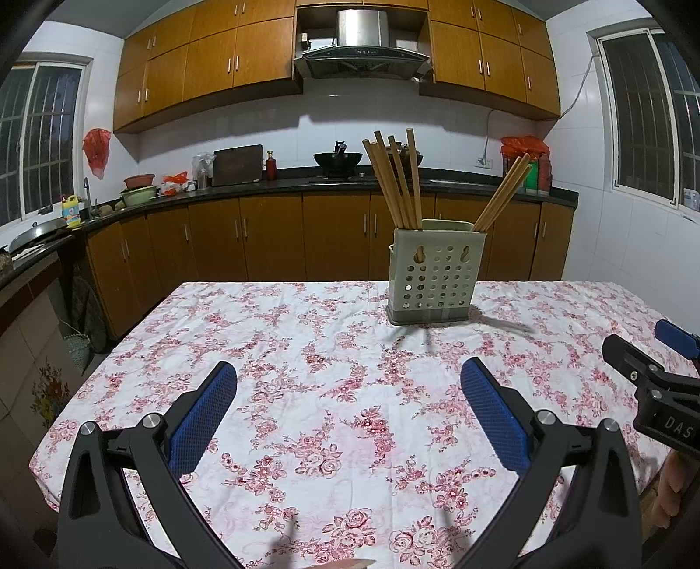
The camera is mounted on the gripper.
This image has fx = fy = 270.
(1) Please report the distance between the lens and pixel (457, 153).
A) 4.76 m
B) 2.96 m
C) 1.84 m
Solution: C)
(2) How far would I have to move to get from pixel (332, 247) to pixel (457, 153) in a straight line?
A) 1.29 m
B) 2.15 m
C) 5.98 m
D) 3.58 m
Solution: A)
(3) Out of pixel (131, 265) and pixel (295, 161), which one is the farther away?
A) pixel (295, 161)
B) pixel (131, 265)
Solution: A)
(4) i need the depth for pixel (329, 244)
A) 0.34 m
B) 0.72 m
C) 3.36 m
D) 1.56 m
Solution: D)
(5) Give the depth of pixel (267, 82) relative to the camera.
A) 2.42 m
B) 1.33 m
Solution: B)
(6) Work out how far pixel (332, 247) is from the camera's viewpoint.
A) 1.57 m
B) 2.30 m
Solution: A)
(7) Can you tell how far pixel (308, 68) is from the camera?
A) 3.53 m
B) 1.40 m
C) 5.61 m
D) 2.22 m
Solution: B)
